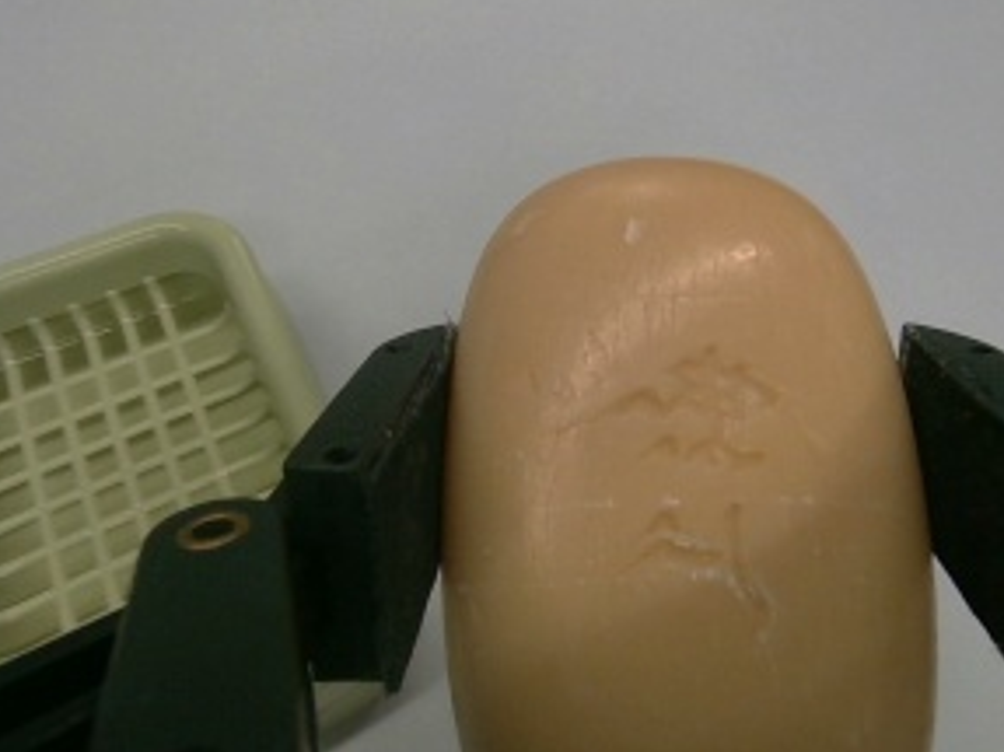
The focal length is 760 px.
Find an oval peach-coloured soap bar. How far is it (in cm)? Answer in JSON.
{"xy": [687, 582], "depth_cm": 7.3}
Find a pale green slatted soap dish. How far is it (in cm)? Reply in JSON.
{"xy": [89, 393], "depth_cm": 18.1}
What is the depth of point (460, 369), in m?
0.090
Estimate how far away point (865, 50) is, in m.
0.291
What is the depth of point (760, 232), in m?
0.088
